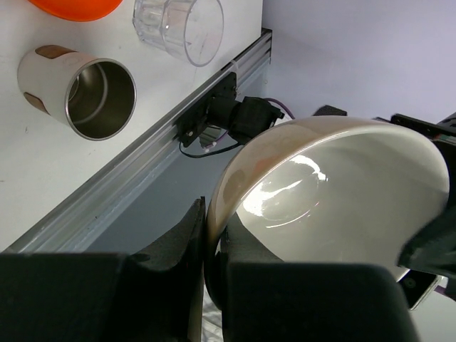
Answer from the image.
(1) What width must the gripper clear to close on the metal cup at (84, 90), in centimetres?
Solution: Approximately 6.5 cm
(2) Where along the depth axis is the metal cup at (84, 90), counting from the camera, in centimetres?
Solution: Approximately 30.2 cm
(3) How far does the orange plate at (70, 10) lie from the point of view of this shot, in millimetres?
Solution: Approximately 264 mm
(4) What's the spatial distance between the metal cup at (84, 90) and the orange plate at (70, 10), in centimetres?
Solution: Approximately 7.6 cm
